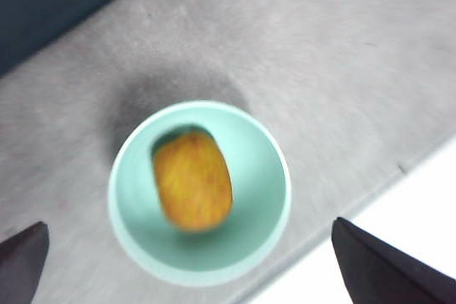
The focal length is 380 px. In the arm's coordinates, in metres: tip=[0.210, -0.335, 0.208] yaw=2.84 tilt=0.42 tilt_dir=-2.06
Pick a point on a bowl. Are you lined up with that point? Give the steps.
Bowl: pixel (256, 230)
Spot straight below the gripper: (176, 191)
Gap right in the picture: about 0.059 m
Gap up in the picture: about -0.030 m
Picture right, in the arm's axes = (cos(yaw), sin(yaw)) = (cos(2.84), sin(2.84)) = (-0.955, 0.297)
Picture up, in the arm's axes = (-sin(yaw), cos(yaw)) = (-0.297, -0.955)
Move = gap right * picture right + gap up * picture up = 0.059 * (-0.955, 0.297) + (-0.030) * (-0.297, -0.955) = (-0.047, 0.046) m
Goal = tip + move = (0.210, -0.335) + (-0.047, 0.046) = (0.163, -0.289) m
Distance to move = sqrt((-0.047)^2 + 0.046^2) = 0.066 m
Lined up (within 0.02 m)? 0.066 >= 0.02, so no
